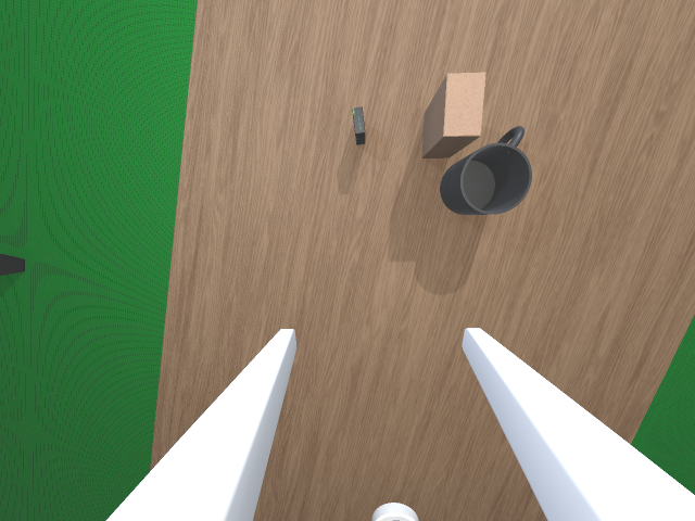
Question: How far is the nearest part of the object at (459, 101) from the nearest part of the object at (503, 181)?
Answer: 11 mm

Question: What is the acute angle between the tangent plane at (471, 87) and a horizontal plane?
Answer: 0 deg

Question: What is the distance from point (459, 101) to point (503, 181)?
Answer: 142 mm

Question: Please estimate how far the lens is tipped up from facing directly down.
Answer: 10 deg

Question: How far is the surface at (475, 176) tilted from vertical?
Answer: 90 deg

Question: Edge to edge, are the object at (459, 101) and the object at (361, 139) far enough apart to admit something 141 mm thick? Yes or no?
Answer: no

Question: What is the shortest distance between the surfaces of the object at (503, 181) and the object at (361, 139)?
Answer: 125 mm

